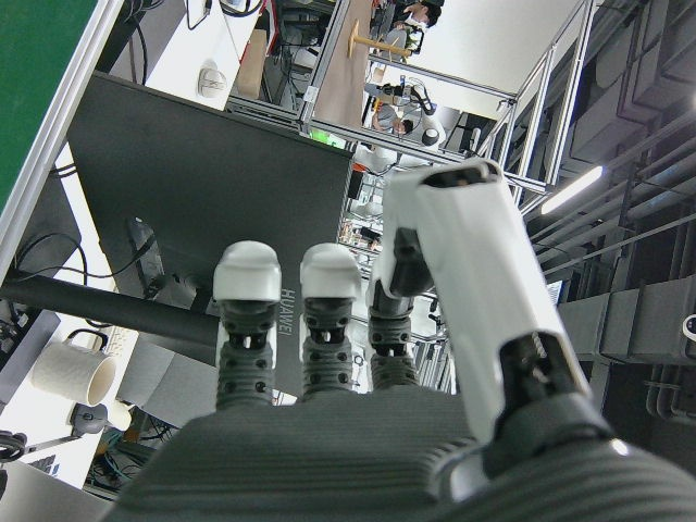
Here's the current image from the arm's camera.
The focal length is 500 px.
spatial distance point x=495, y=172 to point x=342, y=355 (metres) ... 0.11
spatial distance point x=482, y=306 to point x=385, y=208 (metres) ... 0.05
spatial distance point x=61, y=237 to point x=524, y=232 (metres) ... 0.77
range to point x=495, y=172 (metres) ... 0.12
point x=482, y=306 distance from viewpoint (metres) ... 0.10
